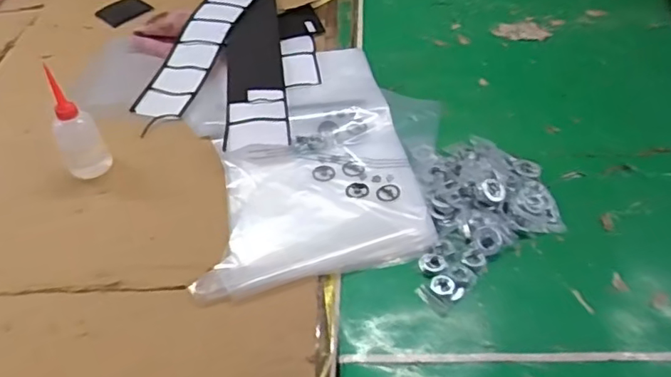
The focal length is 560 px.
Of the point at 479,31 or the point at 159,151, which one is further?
the point at 479,31

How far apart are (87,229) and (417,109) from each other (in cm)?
51.8

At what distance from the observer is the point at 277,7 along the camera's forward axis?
110.4 centimetres

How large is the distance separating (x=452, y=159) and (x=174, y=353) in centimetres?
45.1

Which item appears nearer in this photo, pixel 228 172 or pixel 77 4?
pixel 228 172

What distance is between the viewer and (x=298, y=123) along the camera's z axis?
86.7cm

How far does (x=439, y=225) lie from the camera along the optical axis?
0.725 m

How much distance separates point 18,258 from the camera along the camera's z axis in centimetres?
73.5

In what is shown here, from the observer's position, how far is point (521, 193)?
28.98 inches

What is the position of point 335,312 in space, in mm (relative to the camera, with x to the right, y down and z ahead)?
(0, 149, 668)

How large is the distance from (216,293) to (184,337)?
62mm

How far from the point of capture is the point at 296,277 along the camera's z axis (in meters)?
0.692

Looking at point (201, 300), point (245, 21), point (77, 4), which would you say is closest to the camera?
point (201, 300)

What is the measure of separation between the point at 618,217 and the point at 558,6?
0.567 meters

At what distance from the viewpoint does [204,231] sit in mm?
750

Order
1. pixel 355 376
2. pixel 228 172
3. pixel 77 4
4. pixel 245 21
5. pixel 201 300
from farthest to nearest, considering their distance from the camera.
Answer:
pixel 77 4 → pixel 245 21 → pixel 228 172 → pixel 201 300 → pixel 355 376

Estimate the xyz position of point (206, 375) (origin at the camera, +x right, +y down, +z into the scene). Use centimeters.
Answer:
(-14.0, 20.3, 60.9)

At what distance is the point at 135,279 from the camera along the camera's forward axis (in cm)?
70.4

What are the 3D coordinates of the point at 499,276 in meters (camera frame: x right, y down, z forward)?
(0.201, 0.107, 0.674)

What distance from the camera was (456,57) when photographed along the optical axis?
1003 mm

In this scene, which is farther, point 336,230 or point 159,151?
point 159,151

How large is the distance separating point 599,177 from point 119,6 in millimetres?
976

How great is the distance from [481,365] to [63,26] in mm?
1006
